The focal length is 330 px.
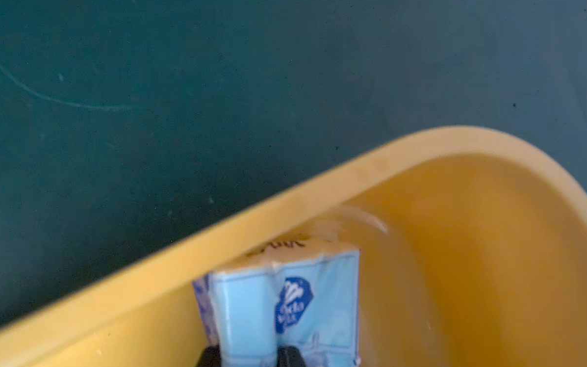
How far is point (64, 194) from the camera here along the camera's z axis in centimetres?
10.0

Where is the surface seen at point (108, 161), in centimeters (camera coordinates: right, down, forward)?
(-6.5, -0.7, 10.6)

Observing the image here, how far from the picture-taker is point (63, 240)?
99mm

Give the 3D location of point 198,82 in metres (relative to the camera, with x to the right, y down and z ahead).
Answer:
(-0.037, -0.036, 0.122)

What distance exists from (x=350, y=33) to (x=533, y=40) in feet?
0.369

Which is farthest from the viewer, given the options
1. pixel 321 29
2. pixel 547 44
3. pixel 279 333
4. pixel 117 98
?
pixel 547 44

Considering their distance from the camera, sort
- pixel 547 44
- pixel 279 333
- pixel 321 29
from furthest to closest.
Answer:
pixel 547 44 > pixel 321 29 > pixel 279 333

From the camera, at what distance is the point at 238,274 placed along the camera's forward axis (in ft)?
0.242

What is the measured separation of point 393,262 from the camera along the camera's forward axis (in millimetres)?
148

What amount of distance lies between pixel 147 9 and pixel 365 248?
0.121 metres

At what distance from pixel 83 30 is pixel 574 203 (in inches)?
6.64

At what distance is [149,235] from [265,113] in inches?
2.47

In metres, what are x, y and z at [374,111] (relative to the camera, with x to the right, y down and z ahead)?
(0.034, -0.030, 0.155)

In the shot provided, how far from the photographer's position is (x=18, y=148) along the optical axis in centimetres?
9.4

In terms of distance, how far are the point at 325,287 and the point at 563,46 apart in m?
0.207

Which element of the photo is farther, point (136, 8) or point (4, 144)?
point (136, 8)

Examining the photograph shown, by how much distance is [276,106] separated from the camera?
135 mm

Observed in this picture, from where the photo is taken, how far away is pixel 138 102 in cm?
11.2

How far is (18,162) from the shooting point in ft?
0.309

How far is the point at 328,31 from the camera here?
0.148m

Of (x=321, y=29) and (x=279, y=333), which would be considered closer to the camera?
(x=279, y=333)

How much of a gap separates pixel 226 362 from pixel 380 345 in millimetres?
89

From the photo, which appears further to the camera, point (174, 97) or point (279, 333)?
point (174, 97)
